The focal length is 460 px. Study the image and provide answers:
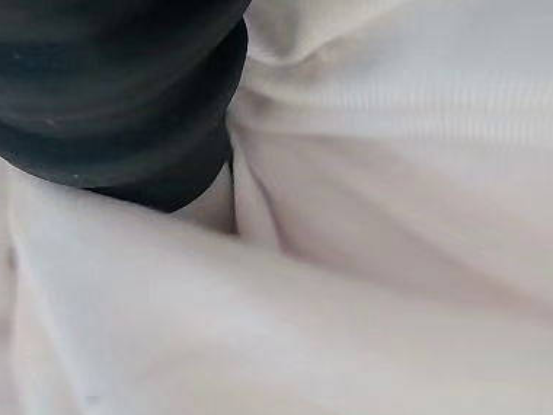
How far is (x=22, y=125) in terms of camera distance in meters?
0.071

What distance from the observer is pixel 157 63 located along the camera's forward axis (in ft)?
0.213

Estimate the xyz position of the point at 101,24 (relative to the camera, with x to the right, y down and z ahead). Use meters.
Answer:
(-0.023, -0.024, 0.060)

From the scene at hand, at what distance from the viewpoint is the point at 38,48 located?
0.062 m

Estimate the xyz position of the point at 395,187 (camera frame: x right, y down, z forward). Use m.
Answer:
(0.023, -0.004, 0.090)

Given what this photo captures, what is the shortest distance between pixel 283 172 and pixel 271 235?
13 millimetres

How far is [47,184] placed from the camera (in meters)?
0.075

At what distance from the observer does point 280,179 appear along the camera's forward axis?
9.2 centimetres

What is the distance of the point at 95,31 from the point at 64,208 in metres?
0.029

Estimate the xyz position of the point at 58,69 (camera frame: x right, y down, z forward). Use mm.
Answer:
(-30, -19, 64)

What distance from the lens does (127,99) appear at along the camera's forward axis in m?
0.068

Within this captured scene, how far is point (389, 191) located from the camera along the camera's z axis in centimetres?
9.0

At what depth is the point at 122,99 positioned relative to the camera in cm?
6.7

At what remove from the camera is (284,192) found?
0.303ft
